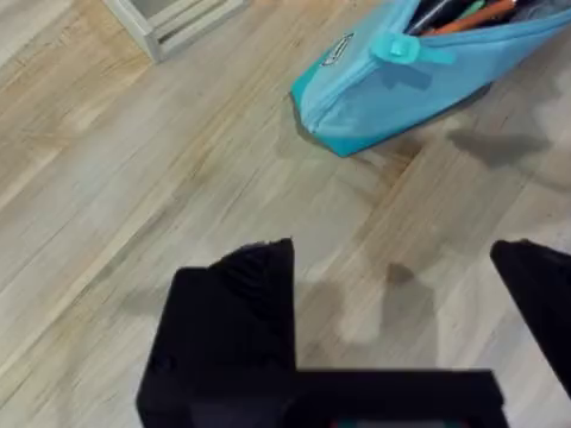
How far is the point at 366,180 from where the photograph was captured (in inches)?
14.49

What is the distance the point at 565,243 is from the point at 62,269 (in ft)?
1.358

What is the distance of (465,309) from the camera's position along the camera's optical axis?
349 millimetres

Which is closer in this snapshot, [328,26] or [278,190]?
[278,190]

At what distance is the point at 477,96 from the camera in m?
0.392

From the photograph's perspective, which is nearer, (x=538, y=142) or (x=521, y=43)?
(x=521, y=43)

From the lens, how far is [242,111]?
1.229 ft

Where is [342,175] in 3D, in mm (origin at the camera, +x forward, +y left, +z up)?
(368, -48, 33)

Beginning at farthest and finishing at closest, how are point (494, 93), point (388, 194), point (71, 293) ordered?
point (494, 93) → point (388, 194) → point (71, 293)

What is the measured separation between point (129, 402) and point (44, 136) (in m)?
0.221

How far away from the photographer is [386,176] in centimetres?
37.0

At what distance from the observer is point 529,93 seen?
1.300 ft

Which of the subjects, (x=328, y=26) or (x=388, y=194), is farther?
(x=328, y=26)

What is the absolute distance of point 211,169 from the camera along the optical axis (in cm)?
36.2

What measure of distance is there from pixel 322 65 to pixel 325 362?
234mm

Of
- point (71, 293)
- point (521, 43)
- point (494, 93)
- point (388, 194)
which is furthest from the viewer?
point (494, 93)

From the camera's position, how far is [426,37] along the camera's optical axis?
287 millimetres

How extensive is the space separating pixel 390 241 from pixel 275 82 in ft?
0.560

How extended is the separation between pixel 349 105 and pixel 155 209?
17.3 centimetres

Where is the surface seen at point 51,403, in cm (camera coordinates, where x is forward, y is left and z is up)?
(31.6, 16.9, -13.7)

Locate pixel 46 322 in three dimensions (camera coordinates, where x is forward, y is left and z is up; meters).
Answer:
(0.328, 0.178, -0.081)

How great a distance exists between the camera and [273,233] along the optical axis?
35.3cm

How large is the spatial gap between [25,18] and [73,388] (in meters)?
0.310
